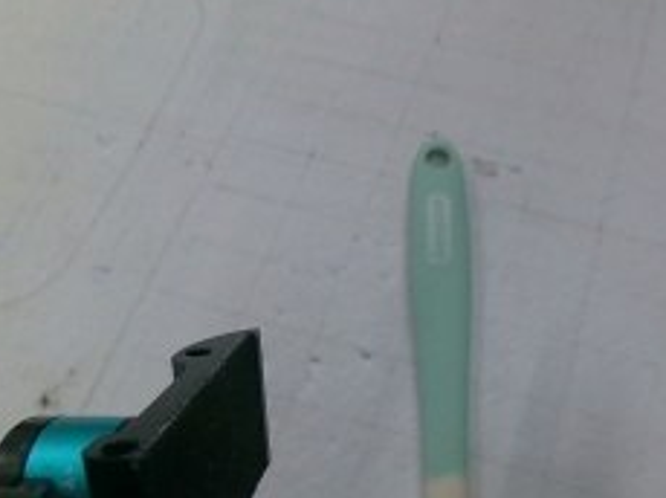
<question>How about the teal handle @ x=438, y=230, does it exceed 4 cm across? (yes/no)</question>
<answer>no</answer>
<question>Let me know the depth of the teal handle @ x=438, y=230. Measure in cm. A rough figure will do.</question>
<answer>I'd say 19 cm.</answer>
